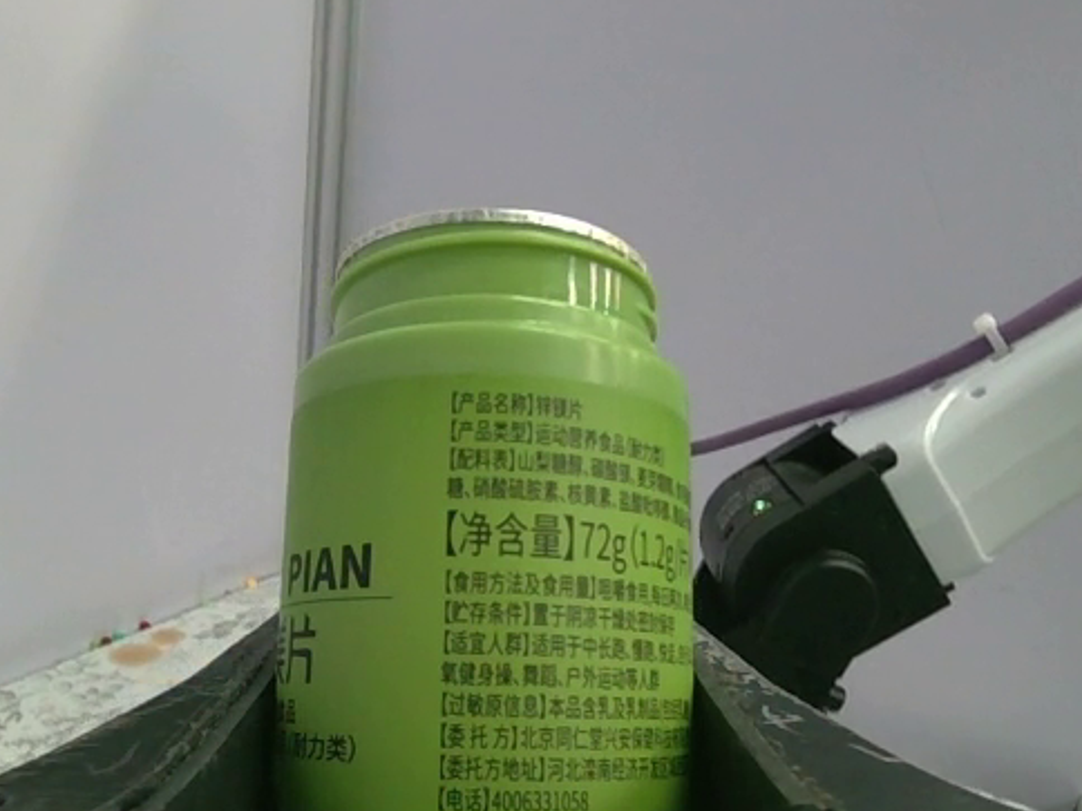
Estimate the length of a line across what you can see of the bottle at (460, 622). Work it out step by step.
Real size ≈ 4.5 cm
Opposite edges: (280, 622), (691, 622)
Apparent size = 691 - 280 = 411 px
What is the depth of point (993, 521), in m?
0.32
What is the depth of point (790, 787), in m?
0.08
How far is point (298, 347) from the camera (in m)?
0.95
